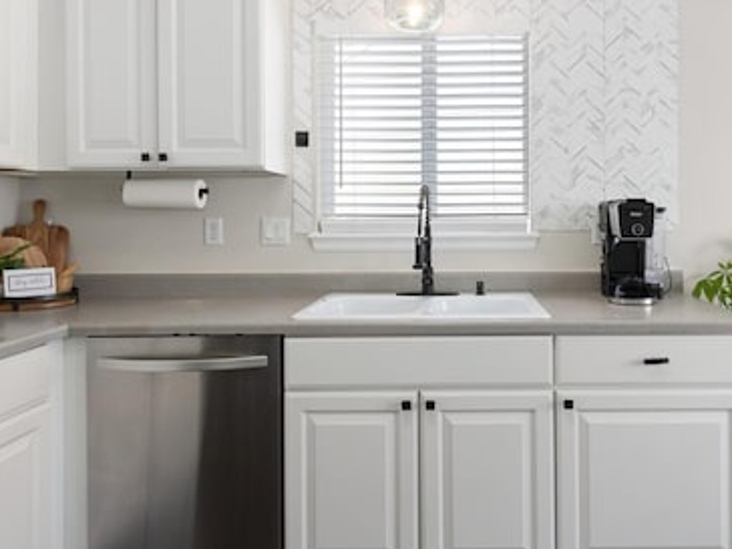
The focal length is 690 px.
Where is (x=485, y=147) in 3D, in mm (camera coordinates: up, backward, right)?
(523, -2781, 497)

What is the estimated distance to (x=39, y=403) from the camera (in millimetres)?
2187

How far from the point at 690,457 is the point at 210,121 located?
6.43 feet

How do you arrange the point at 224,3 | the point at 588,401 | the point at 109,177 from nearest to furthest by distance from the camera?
the point at 588,401 → the point at 224,3 → the point at 109,177

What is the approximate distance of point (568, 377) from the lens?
6.84 ft

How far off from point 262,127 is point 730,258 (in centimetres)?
193

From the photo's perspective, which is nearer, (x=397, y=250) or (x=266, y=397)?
(x=266, y=397)

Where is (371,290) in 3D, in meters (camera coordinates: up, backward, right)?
(-0.06, -2.83, 0.03)

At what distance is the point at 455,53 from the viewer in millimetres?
2759

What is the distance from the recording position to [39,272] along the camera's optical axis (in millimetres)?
2643

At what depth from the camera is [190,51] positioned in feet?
8.22

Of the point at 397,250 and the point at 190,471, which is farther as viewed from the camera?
the point at 397,250

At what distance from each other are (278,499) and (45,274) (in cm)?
119

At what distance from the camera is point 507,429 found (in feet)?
6.97

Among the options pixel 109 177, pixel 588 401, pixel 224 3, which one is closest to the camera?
pixel 588 401

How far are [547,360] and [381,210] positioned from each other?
105 centimetres

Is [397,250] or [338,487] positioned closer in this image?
[338,487]

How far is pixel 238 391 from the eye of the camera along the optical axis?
2.22 m

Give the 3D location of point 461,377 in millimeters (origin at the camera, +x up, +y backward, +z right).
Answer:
(-313, -2131, 299)

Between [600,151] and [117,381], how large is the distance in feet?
6.35

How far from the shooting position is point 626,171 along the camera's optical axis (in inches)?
106

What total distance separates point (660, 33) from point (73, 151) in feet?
7.55

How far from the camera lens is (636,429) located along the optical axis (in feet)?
6.79
